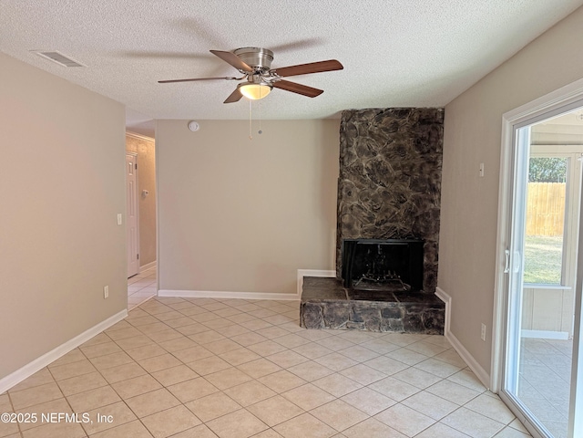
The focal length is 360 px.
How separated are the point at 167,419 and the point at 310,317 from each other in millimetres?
1921

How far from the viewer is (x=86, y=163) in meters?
3.50

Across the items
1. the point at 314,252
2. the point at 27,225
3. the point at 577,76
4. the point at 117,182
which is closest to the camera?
the point at 577,76

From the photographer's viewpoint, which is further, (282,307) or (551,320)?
(282,307)

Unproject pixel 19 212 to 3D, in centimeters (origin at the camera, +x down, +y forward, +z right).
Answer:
(-5, 272, -204)

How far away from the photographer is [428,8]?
1874mm

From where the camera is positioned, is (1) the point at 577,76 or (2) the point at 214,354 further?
(2) the point at 214,354

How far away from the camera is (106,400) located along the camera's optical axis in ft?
8.23

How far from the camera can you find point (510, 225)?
8.24 ft

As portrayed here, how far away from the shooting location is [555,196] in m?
2.17

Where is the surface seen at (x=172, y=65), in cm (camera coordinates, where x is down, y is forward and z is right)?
(-116, 275, -90)

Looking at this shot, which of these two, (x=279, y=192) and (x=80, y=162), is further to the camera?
(x=279, y=192)

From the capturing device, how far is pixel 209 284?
5.09 metres

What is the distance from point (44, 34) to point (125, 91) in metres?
1.32

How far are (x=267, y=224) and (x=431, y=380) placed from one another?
9.24 feet

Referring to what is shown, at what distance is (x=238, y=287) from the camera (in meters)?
5.06

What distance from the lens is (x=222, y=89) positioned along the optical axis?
11.2 feet

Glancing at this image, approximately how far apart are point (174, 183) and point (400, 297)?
10.8 ft

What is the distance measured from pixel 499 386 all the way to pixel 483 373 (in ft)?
0.63

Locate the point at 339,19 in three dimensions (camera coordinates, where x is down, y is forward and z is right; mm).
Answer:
(-1104, 2016, 265)

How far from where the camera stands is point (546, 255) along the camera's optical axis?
2250mm

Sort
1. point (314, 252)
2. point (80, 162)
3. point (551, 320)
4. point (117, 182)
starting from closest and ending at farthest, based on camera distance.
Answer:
point (551, 320) < point (80, 162) < point (117, 182) < point (314, 252)

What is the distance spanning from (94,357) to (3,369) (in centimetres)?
68
